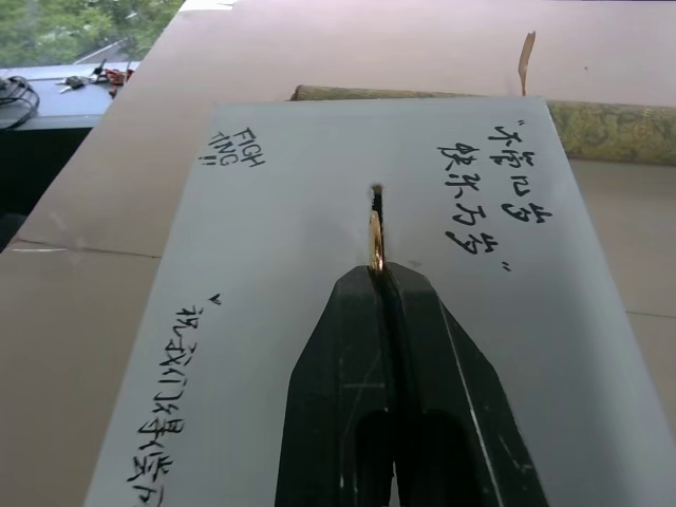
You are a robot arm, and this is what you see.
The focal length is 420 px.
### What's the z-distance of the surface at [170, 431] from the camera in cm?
9.6

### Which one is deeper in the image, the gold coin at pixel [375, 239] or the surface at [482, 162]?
surface at [482, 162]

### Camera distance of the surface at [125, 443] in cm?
9.5

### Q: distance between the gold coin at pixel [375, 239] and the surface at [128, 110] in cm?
36.4

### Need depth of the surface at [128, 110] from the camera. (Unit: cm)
37.5

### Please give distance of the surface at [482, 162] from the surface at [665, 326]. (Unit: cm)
16.6

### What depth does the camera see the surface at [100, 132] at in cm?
36.0

